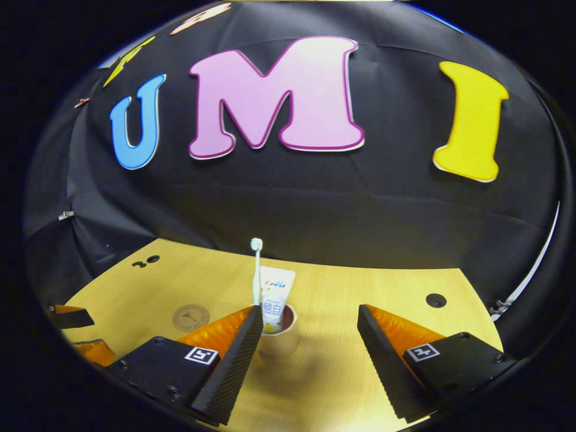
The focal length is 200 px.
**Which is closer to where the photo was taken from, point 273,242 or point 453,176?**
point 453,176

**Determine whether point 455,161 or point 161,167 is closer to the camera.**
point 455,161

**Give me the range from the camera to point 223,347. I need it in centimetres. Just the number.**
7.8

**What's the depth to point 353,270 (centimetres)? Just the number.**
47.8

